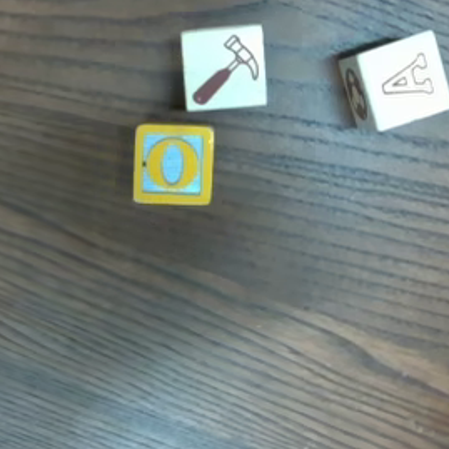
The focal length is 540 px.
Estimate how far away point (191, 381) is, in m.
0.250
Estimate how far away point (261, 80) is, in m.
0.201
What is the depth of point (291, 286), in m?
0.242
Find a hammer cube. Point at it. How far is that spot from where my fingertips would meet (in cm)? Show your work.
Where the fingertips would meet: pixel (192, 371), depth ≈ 9.5 cm
Hammer cube: pixel (224, 70), depth ≈ 20.0 cm
Ahead = object depth - fingertip depth = 20.0 - 9.5 = 10.5 cm
Right of the fingertips ≈ 1.1 cm
Down from the fingertips ≈ -7.4 cm
Distance = sqrt(ahead^2 + right^2 + down^2) = sqrt(10.5^2 + 1.1^2 + (-7.4)^2) = 12.9 cm
